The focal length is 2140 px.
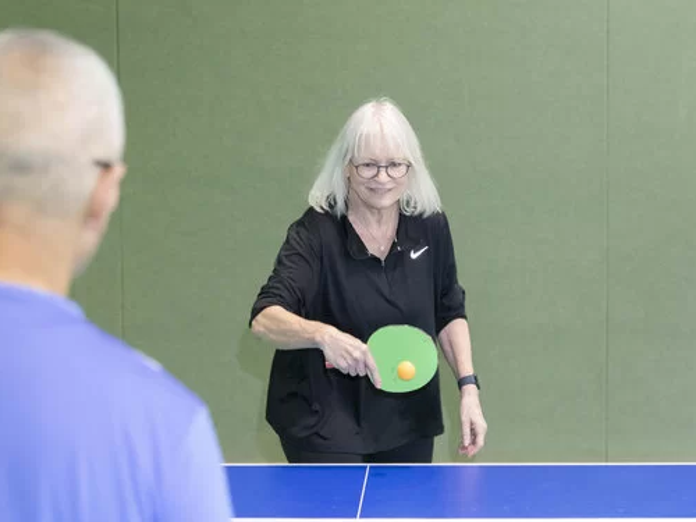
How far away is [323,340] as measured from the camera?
17.5 ft

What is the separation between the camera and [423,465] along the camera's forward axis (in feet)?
18.1

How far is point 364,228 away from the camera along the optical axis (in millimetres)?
5972

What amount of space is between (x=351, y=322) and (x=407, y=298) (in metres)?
0.17

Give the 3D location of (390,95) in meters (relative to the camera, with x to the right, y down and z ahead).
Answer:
(0.18, -0.70, 9.02)

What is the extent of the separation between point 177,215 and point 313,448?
362 cm

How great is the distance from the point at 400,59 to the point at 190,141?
98 centimetres

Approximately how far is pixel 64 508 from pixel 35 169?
260 millimetres

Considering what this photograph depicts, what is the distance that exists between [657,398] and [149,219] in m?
2.32

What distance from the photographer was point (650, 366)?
9.05 m

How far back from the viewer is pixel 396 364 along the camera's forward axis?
5.63m

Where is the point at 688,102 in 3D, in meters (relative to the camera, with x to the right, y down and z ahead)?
(1.40, -0.65, 8.84)

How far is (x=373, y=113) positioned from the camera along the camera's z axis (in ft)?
19.1

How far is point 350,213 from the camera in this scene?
19.7 ft

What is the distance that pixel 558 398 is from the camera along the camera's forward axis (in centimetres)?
914

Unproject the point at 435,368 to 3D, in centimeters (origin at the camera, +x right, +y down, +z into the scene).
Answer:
(23, 28, 568)

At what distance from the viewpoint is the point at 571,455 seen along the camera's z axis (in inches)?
362

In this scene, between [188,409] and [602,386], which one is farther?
[602,386]

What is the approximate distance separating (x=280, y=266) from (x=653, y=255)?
346 centimetres

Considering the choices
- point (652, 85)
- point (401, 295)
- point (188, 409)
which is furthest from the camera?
point (652, 85)

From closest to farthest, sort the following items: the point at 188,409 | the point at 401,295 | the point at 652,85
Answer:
the point at 188,409 → the point at 401,295 → the point at 652,85

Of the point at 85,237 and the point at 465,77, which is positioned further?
the point at 465,77

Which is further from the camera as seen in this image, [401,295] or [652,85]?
[652,85]
